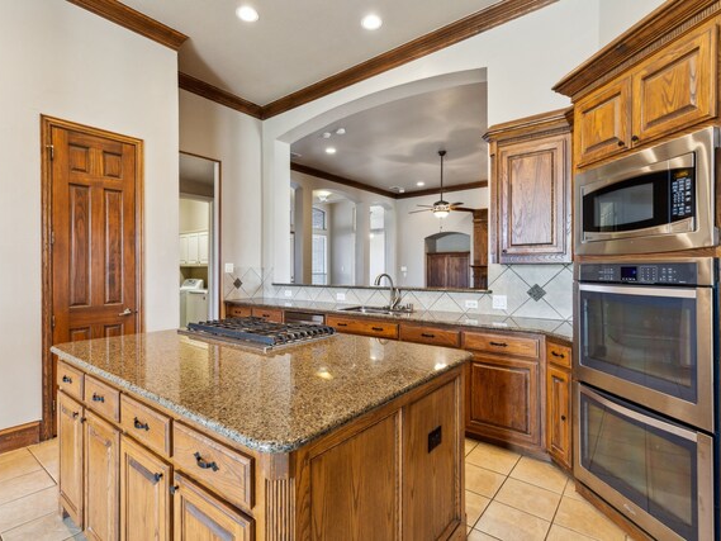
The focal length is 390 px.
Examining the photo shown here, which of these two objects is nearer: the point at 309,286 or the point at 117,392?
the point at 117,392

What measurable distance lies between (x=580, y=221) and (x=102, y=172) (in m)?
3.34

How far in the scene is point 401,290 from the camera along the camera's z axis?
147 inches

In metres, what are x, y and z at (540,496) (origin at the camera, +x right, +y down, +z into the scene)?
(1.00, 1.26, 2.20)

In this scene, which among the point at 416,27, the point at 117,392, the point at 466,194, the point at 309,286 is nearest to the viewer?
the point at 117,392

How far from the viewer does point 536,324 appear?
2669mm

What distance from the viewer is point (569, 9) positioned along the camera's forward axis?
282cm

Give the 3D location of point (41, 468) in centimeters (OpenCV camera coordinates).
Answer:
(-200, 124, 236)

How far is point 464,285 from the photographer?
9.40 meters

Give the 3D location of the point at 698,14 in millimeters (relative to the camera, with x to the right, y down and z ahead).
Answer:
(1291, -979, 1530)

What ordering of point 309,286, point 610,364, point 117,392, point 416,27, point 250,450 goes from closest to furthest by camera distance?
point 250,450 → point 117,392 → point 610,364 → point 416,27 → point 309,286

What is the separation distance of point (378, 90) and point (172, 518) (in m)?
3.72

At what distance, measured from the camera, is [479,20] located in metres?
3.15

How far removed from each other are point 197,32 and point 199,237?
383 centimetres

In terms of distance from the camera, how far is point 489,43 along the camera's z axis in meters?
3.16

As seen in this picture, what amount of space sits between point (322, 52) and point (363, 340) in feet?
9.67

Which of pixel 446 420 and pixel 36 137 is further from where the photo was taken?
pixel 36 137

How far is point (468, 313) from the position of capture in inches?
128

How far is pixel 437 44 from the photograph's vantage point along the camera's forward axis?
340 centimetres

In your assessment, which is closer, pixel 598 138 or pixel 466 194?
pixel 598 138

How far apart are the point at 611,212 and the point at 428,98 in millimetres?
3136

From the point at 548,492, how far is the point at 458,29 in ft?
11.2

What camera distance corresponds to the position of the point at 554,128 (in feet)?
8.64
